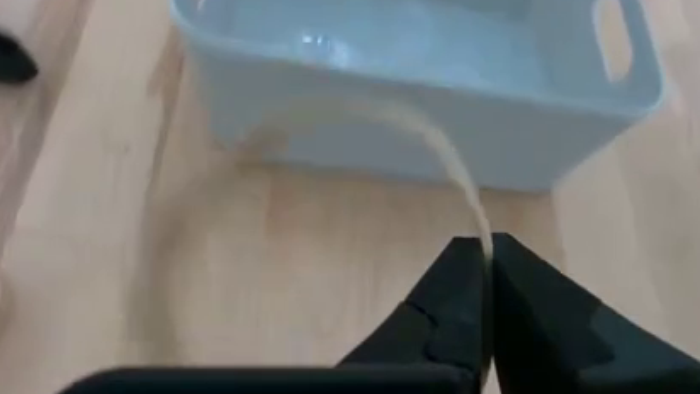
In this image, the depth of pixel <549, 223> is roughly 26.6 centimetres.
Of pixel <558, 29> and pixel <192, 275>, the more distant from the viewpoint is pixel <558, 29>.
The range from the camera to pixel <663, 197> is 28.4 centimetres.
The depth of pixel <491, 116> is 21.2 centimetres.
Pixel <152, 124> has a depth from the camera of 25.8 centimetres.
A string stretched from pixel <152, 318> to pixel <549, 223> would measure 18.1 centimetres.
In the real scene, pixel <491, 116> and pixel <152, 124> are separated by 15.0 centimetres, point to point.
